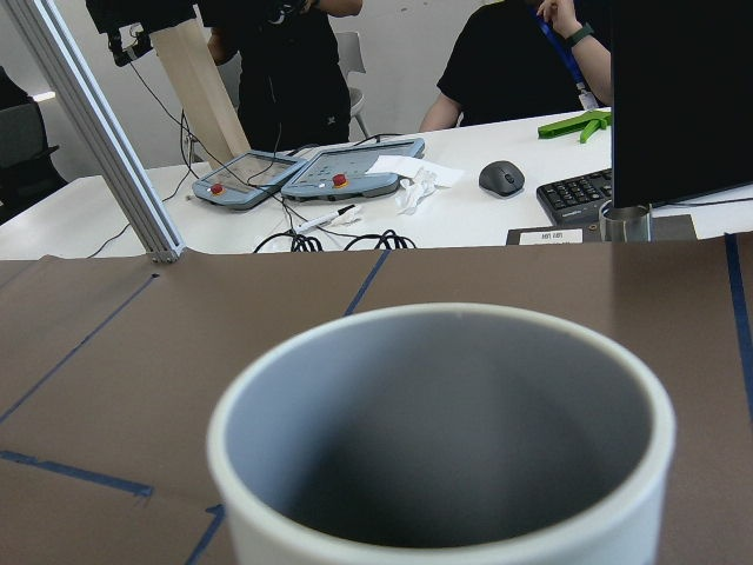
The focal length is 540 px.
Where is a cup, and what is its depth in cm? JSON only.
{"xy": [427, 434], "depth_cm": 14.3}
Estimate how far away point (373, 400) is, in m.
0.138
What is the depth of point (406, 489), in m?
0.147
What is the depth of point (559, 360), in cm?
11.8
